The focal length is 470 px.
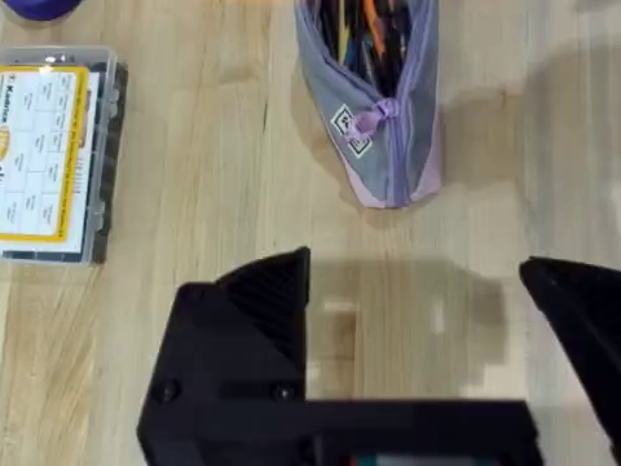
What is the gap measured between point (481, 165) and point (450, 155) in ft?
0.089

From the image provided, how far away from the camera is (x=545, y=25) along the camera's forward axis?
41.8cm

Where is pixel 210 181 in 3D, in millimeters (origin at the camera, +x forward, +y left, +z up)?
(428, 91, 46)

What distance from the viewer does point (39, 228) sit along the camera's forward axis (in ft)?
1.308

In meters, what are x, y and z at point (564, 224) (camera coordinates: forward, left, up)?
(0.389, -0.210, 0.007)

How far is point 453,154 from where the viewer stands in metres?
0.409

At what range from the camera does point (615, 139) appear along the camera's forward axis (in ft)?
1.299

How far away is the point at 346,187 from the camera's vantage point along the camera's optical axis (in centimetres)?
41.4

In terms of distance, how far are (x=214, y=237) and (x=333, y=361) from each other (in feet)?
0.491

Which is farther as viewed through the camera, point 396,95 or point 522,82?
point 522,82

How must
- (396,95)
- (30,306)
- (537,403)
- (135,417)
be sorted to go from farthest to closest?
(30,306) → (135,417) → (537,403) → (396,95)

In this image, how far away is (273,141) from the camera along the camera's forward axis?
1.402 feet

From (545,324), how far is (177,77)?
39.0 centimetres

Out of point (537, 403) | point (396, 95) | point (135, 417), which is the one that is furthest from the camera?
point (135, 417)

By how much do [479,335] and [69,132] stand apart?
0.387 meters

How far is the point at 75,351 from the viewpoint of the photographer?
1.366 feet

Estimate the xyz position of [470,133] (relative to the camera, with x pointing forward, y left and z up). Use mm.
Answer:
(409, -138, 86)

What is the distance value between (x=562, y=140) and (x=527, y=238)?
9.0 centimetres

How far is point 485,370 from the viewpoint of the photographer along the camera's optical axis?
14.84 inches

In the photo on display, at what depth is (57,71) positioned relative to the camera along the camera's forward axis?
0.421m

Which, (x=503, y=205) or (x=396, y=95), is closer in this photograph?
(x=396, y=95)

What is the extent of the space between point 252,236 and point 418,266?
0.145 metres
